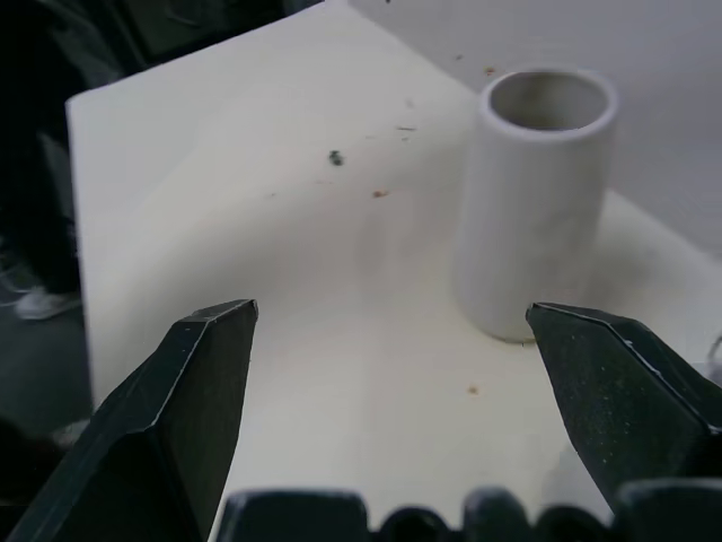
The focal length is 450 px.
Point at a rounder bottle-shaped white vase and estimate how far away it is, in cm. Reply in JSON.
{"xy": [539, 153], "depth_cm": 18.7}
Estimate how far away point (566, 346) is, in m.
0.09
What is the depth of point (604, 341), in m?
0.08
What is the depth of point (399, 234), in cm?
34.8
